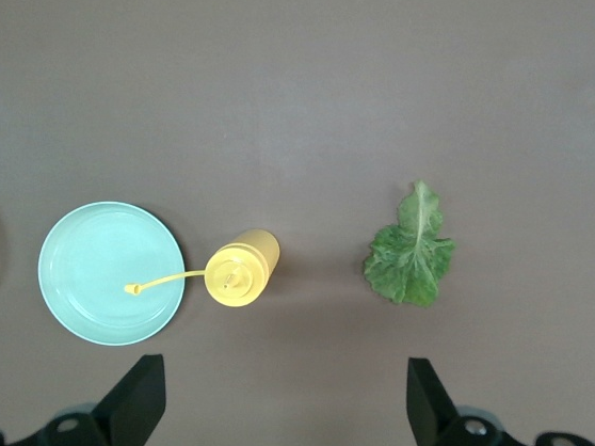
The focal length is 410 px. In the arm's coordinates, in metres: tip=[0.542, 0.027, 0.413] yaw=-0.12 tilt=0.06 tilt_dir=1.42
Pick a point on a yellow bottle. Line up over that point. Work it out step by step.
Yellow bottle: pixel (240, 269)
Spot straight below the gripper: (306, 244)
Error right in the image: about -0.063 m
Error up in the image: about -0.004 m
Image right, in the arm's axes = (cos(yaw), sin(yaw)) = (cos(-0.12), sin(-0.12)) = (0.993, -0.120)
Image up, in the arm's axes = (-sin(yaw), cos(yaw)) = (0.120, 0.993)
Move = error right * image right + error up * image up = -0.063 * (0.993, -0.120) + (-0.004) * (0.120, 0.993) = (-0.063, 0.004) m
Target = tip + move = (0.542, 0.027) + (-0.063, 0.004) = (0.479, 0.031) m
Length of the move = sqrt((-0.063)^2 + 0.004^2) = 0.063 m
Lined up already (within 0.02 m)? 0.063 >= 0.02, so no
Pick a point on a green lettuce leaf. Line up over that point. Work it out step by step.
Green lettuce leaf: pixel (405, 265)
Spot straight below the gripper: (306, 244)
Error right in the image: about 0.135 m
Error up in the image: about -0.027 m
Image right, in the arm's axes = (cos(yaw), sin(yaw)) = (cos(-0.12), sin(-0.12)) = (0.993, -0.120)
Image up, in the arm's axes = (-sin(yaw), cos(yaw)) = (0.120, 0.993)
Move = error right * image right + error up * image up = 0.135 * (0.993, -0.120) + (-0.027) * (0.120, 0.993) = (0.131, -0.043) m
Target = tip + move = (0.542, 0.027) + (0.131, -0.043) = (0.673, -0.016) m
Length of the move = sqrt(0.131^2 + (-0.043)^2) = 0.138 m
Lined up already (within 0.02 m)? 0.138 >= 0.02, so no
